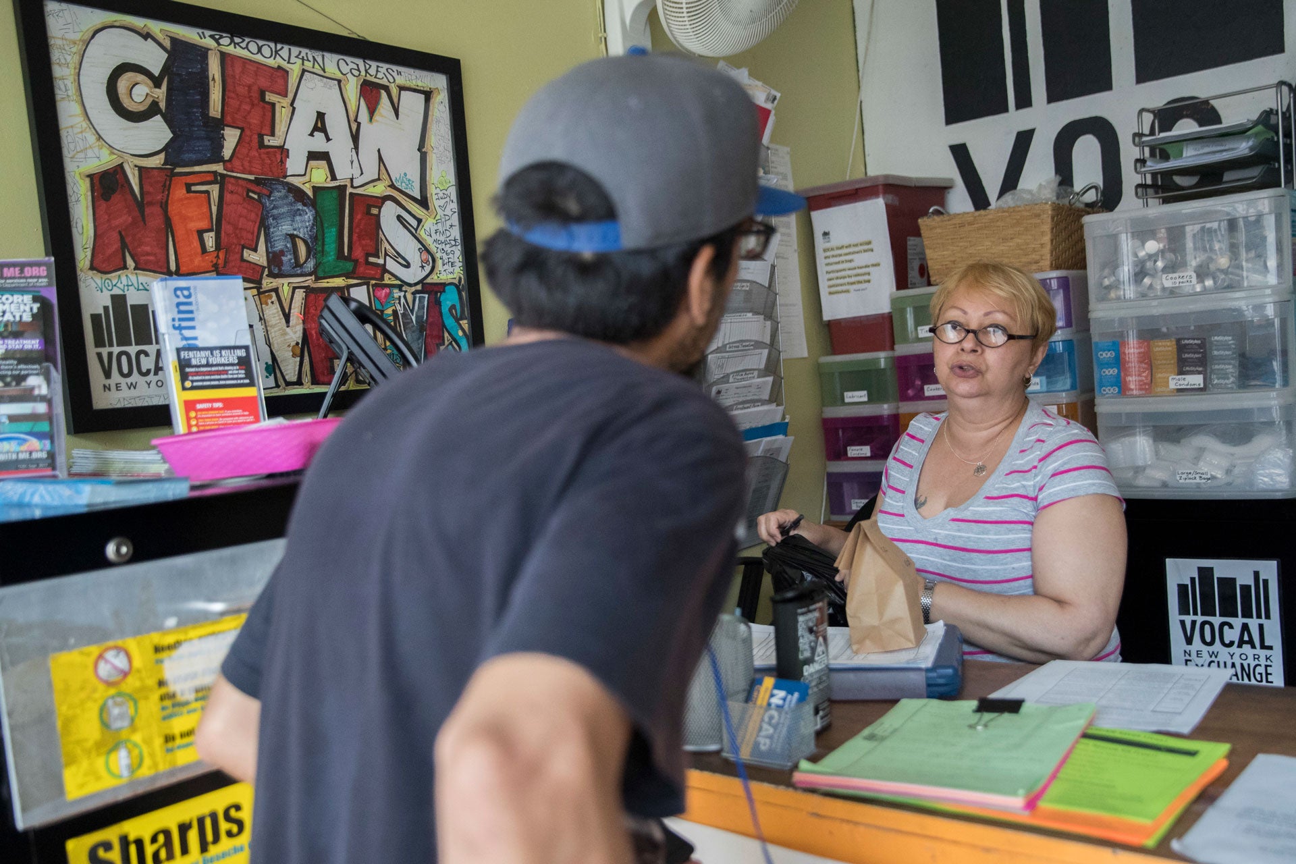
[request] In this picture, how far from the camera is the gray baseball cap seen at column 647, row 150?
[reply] Its depth is about 1.08 metres.
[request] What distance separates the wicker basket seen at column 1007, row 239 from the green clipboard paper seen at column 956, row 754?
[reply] Looks like 1.77 metres.
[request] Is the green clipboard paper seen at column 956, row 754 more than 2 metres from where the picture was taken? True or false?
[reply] false
